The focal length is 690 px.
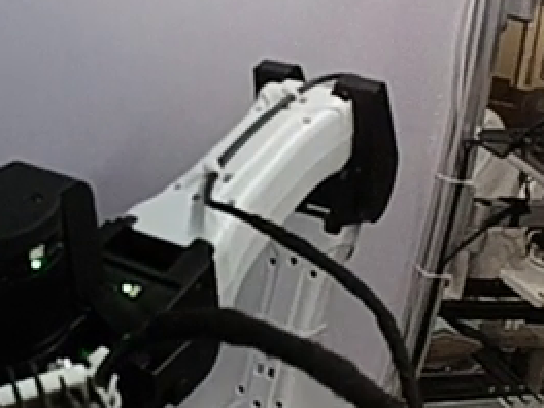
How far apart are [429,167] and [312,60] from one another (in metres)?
0.188

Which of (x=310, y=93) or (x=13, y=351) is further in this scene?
(x=310, y=93)

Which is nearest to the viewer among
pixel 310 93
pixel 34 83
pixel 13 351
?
pixel 13 351

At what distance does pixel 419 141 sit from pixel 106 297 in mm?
554

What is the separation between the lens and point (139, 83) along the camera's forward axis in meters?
0.660

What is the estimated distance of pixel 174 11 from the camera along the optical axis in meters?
0.649

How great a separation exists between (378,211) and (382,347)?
14.46 inches

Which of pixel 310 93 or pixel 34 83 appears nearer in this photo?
pixel 310 93

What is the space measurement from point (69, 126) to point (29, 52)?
0.271 feet

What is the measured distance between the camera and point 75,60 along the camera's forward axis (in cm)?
63.6

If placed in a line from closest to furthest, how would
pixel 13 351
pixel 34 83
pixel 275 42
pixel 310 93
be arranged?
1. pixel 13 351
2. pixel 310 93
3. pixel 34 83
4. pixel 275 42

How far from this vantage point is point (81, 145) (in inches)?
26.00

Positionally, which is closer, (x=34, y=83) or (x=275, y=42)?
(x=34, y=83)

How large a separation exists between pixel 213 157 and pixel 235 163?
0.77 inches

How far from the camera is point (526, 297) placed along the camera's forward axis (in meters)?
1.336

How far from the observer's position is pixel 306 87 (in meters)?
0.450

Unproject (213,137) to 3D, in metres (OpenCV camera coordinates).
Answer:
(-0.059, -0.067, 0.695)

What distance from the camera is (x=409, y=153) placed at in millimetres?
763

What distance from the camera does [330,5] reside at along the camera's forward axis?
69.0cm

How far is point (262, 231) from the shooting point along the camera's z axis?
0.379 metres

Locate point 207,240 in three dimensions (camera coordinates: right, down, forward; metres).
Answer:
(-0.032, 0.018, 0.339)

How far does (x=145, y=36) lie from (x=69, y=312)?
0.454 m

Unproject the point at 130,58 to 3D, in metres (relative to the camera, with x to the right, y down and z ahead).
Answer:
(-0.135, -0.141, 0.651)
